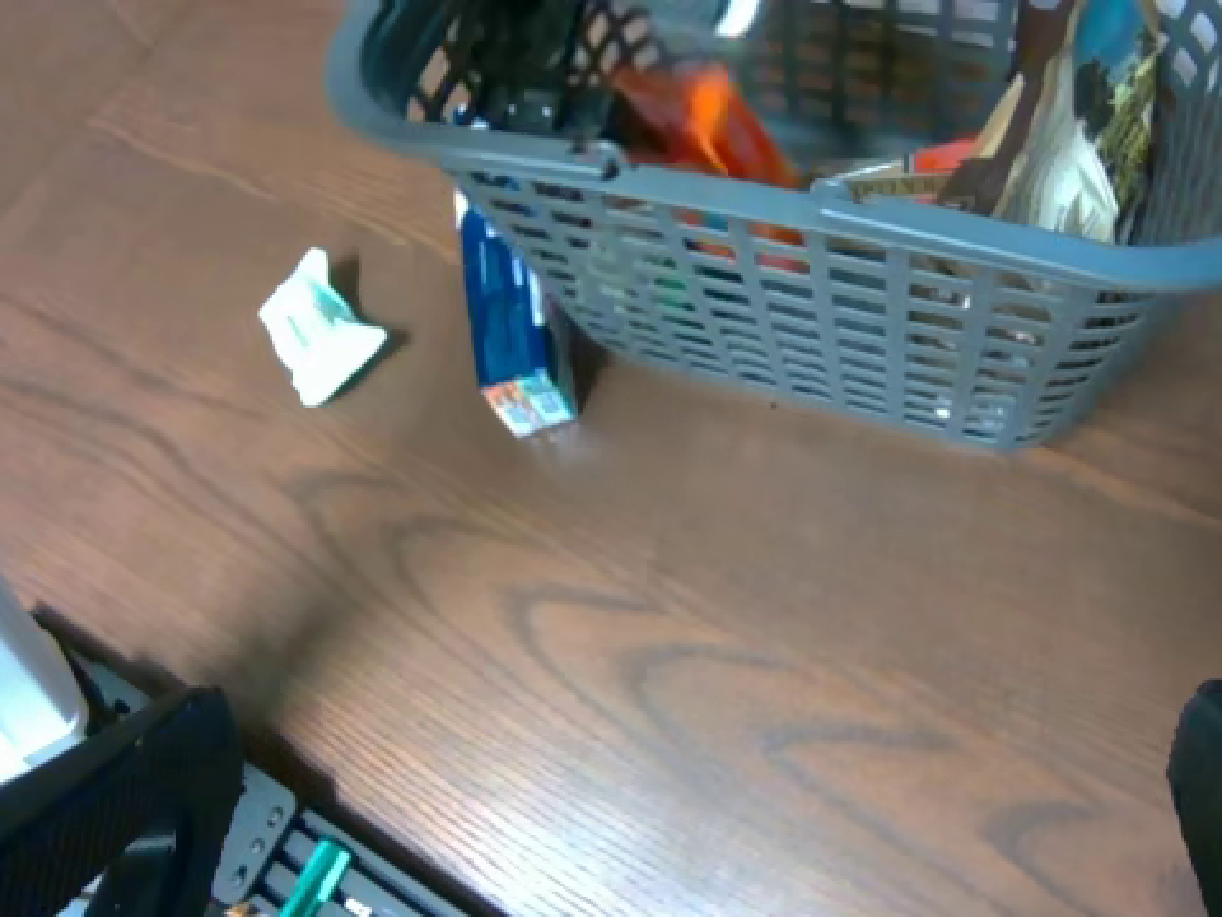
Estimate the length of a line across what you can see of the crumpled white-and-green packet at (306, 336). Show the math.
Physical size ≈ 6.8 cm
Endpoints: (279, 358), (349, 303)
Size in pixels = √((349 - 279)² + (358 - 303)²) = 89 px
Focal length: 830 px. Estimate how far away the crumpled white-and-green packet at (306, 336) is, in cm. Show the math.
Distance = focal length × physical size / size in pixels = 830 × 6.8 / 89 = 63.4 cm
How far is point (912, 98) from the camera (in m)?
0.591
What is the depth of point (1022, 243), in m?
0.287
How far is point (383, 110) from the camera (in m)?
0.371
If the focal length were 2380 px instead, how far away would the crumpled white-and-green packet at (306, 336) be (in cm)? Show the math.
Distance = focal length × physical size / size in pixels = 2380 × 6.8 / 89 = 181.8 cm
